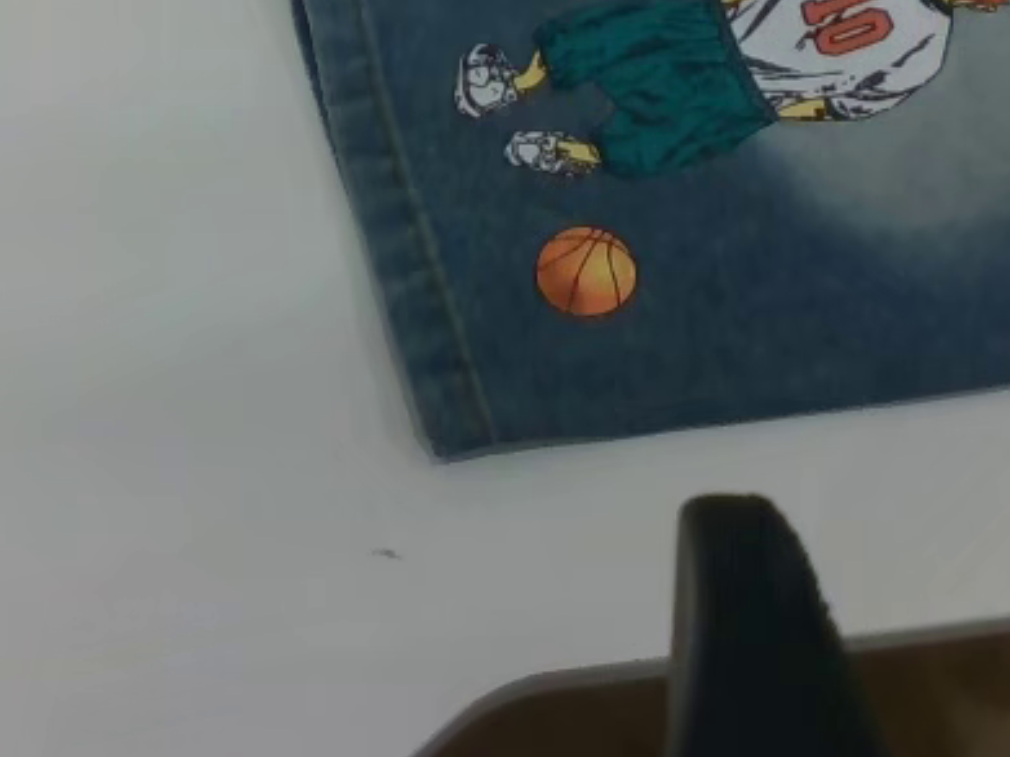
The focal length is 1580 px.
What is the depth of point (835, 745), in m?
0.09
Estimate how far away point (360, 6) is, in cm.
47.8
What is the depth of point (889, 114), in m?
0.44
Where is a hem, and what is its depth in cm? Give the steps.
Pixel: (427, 334)
Edges: (345, 182), (404, 165)
Apparent span = √((404 − 345)² + (182 − 165)²) = 61 px
Actual span ≈ 1.8 cm
Distance = focal length × actual span / apparent span = 1580 × 1.8 / 61 = 46.6 cm
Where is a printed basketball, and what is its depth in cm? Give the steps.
Pixel: (582, 269)
Edges: (538, 272), (636, 272)
Apparent span = 636 − 538 = 98 px
Actual span ≈ 2.6 cm
Distance = focal length × actual span / apparent span = 1580 × 2.6 / 98 = 41.9 cm
